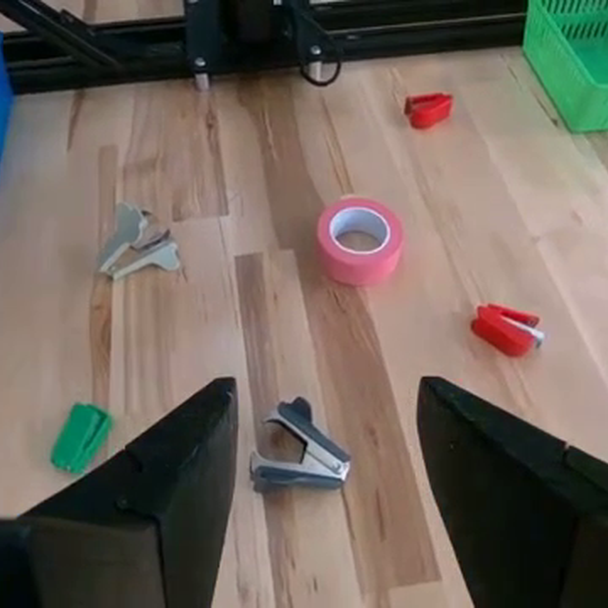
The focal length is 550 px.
- To pick up the small red stapler, how wide is it across?
- 2.9cm
- Which lies at a shorter distance from the camera: the pink tape roll or the grey stapler remover?
- the grey stapler remover
- The small red stapler: how long?
- 4.6cm
